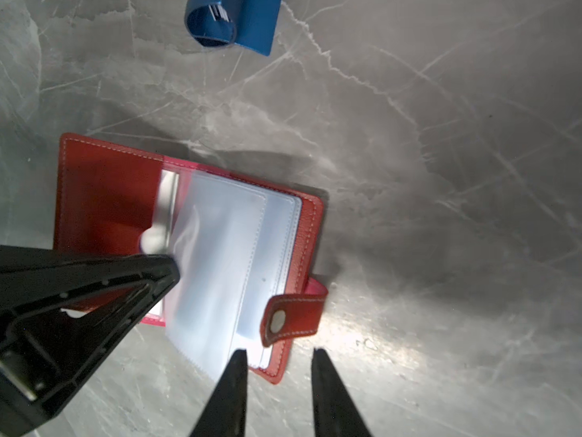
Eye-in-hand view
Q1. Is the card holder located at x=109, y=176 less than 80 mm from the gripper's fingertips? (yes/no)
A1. No.

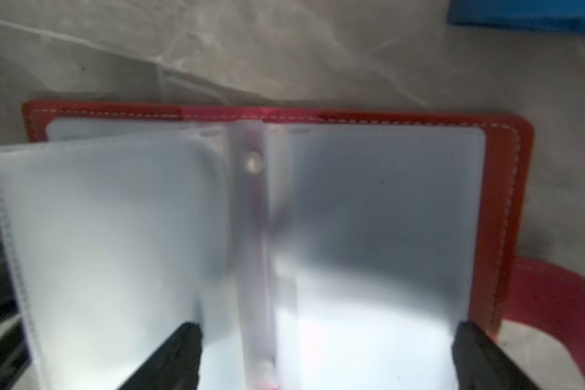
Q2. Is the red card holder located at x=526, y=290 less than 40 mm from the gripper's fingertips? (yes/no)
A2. No.

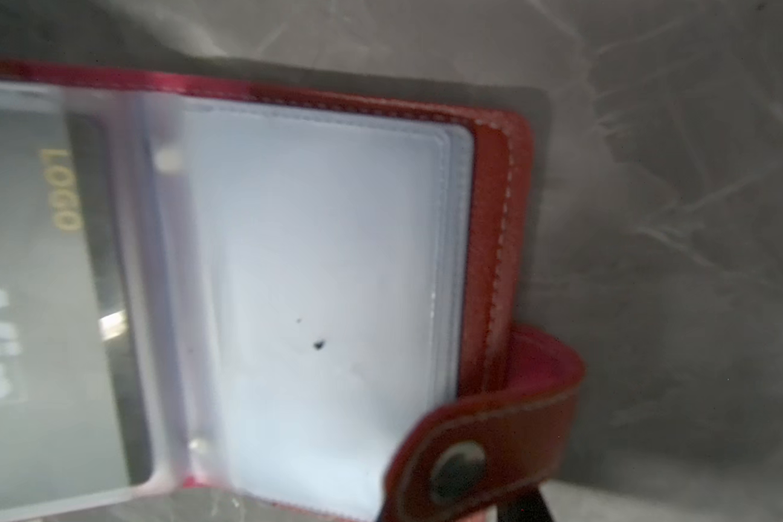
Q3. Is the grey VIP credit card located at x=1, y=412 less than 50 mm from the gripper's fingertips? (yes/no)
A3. No.

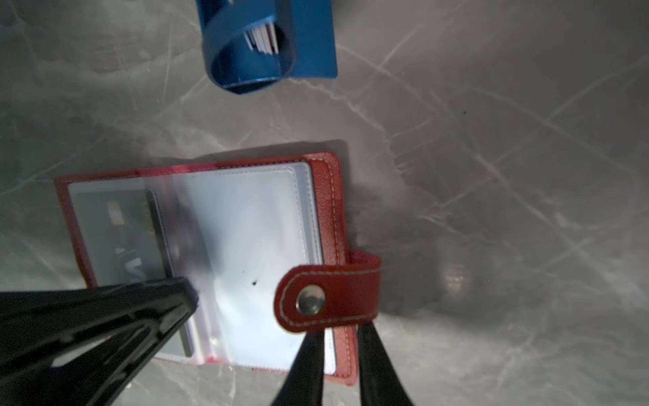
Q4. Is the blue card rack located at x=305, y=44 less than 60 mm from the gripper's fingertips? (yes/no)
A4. No.

